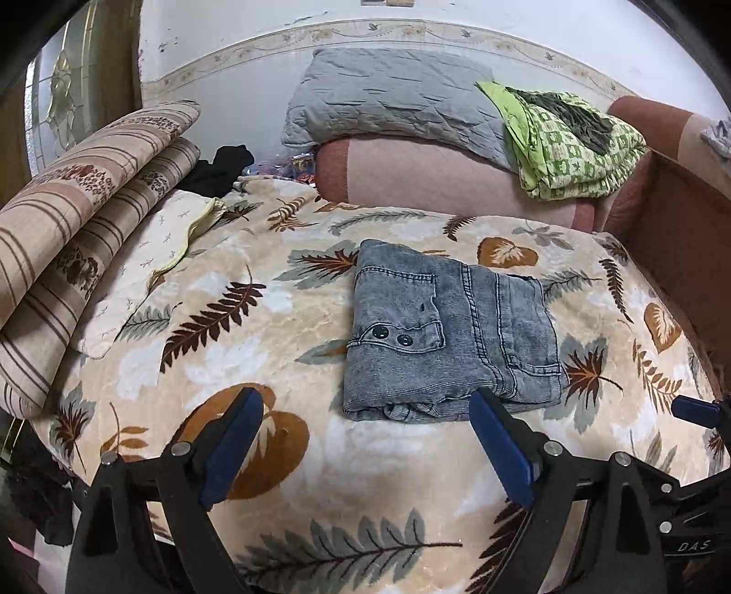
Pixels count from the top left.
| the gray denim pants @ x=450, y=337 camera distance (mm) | 247 |
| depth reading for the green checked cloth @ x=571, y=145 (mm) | 430 |
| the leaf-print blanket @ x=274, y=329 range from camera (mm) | 318 |
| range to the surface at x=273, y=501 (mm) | 176 |
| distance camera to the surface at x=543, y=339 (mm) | 247 |
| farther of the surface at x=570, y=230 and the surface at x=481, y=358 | surface at x=570, y=230 |
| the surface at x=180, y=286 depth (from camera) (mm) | 321 |
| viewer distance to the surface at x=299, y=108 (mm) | 547 |
